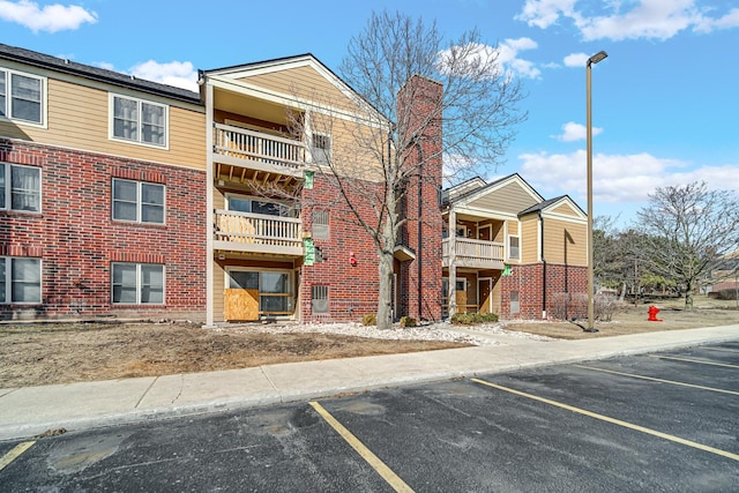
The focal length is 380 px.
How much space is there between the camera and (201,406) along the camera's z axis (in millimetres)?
5367

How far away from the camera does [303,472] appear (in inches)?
142

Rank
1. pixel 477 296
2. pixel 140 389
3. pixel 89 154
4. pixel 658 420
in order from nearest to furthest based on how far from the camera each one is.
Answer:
pixel 658 420
pixel 140 389
pixel 89 154
pixel 477 296

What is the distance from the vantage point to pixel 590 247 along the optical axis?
45.3ft

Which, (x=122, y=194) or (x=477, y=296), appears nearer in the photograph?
(x=122, y=194)

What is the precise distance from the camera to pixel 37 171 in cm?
1257

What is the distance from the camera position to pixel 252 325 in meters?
14.4

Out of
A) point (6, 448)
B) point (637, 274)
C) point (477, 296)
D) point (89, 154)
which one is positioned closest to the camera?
point (6, 448)

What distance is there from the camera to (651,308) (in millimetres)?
18781

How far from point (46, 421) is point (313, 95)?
13747 mm

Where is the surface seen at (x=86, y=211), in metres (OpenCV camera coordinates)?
(-9.61, -1.17, 13.05)

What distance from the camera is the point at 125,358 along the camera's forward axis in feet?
26.4

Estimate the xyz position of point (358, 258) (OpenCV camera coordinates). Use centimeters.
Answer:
(-45, 47, 1582)

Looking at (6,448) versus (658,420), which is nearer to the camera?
(6,448)

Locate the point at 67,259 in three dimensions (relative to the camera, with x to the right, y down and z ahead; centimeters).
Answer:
(-994, 42, 1267)

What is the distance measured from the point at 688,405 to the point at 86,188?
16.7 m

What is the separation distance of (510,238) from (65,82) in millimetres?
20326

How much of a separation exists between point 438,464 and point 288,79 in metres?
15.1

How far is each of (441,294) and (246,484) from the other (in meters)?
15.1

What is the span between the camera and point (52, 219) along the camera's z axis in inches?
494

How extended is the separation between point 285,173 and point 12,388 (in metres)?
10.5

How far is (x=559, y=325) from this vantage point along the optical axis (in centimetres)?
1673
